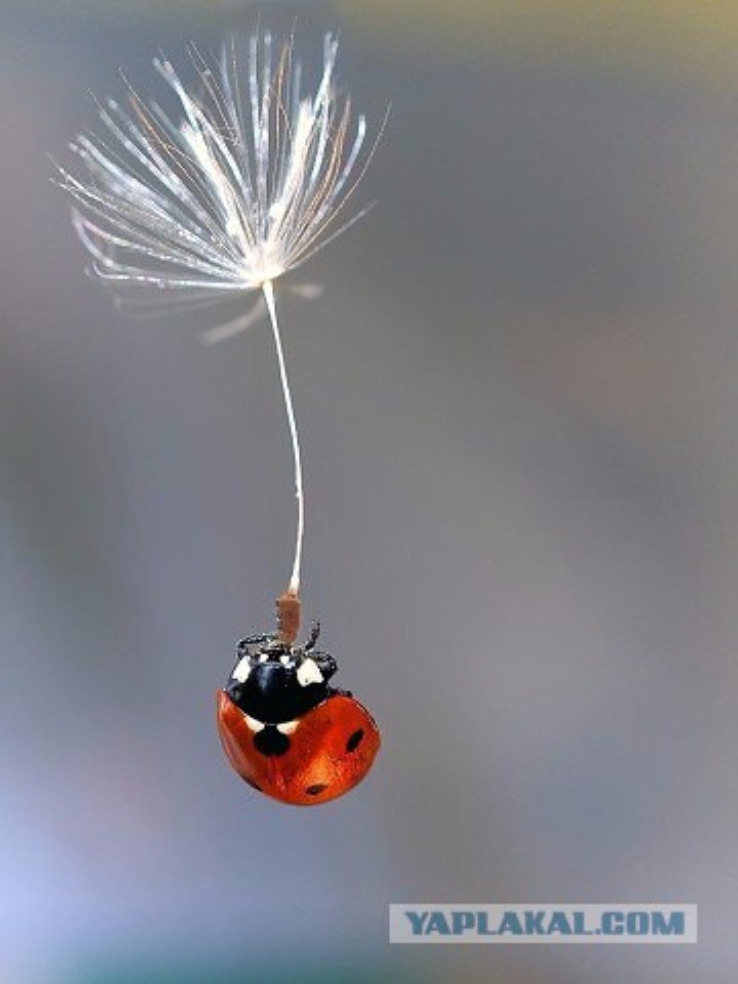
Find the depth of the dandelion seed at pixel x=222, y=189. Roughly is fine. Write numbers in words. Five centimetres.
How far away from the viewer does the ladybug at pixel x=294, y=720 sit? Roughly is fine. Write numbers in words. Five centimetres.
What's the camera's distance to the spot at x=351, y=441? Roughly is fine. Write numbers in words. Six centimetres.
What is the true 3D distance from the dandelion seed at pixel x=222, y=189 to the ladybug at pixel x=294, y=720? Roughly is fine. Write numbers in words. Two centimetres.
i need the depth for the spot at x=60, y=294
Roughly is fine. Write numbers in words. Six centimetres.
Depth of the spot at x=370, y=419 from the viewer? Roughly is fine. Write numbers in words. Six centimetres.
